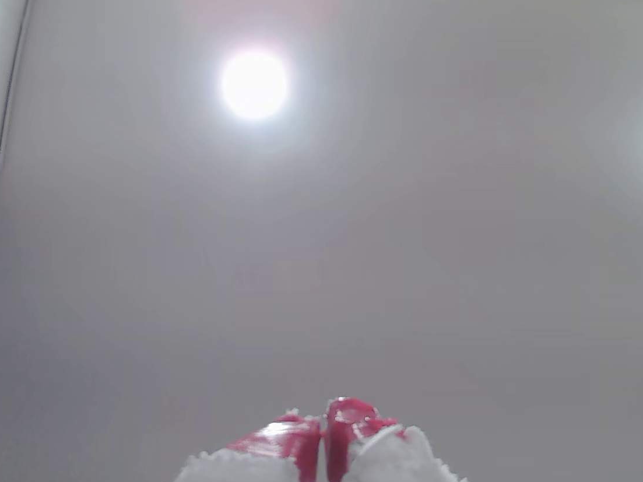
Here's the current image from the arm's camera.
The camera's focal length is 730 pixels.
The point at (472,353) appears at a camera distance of one hundred seventy-six centimetres.
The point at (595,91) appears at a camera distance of one hundred eighty-eight centimetres.
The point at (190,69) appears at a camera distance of one hundred eighty-three centimetres.
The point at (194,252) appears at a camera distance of one hundred seventy-seven centimetres.
